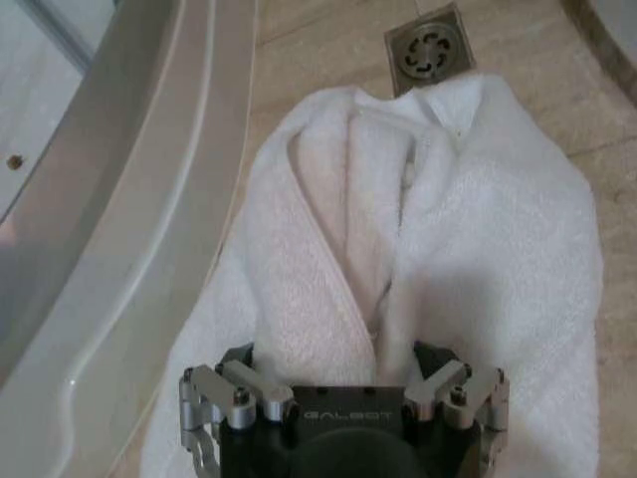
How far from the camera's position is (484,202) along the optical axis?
0.605 feet

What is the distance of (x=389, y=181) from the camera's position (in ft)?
0.672

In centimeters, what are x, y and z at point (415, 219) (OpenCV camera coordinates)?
(5.8, -1.1, 19.7)

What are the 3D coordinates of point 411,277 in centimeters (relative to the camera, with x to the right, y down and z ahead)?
(5.4, 1.5, 19.2)

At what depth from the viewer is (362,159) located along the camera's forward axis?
203 millimetres

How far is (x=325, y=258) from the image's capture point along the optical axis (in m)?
0.177

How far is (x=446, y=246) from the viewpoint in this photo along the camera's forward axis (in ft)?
0.627

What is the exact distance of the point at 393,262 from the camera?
0.650 feet

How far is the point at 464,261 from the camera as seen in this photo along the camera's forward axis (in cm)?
18.6

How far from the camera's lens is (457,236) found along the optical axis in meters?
0.190
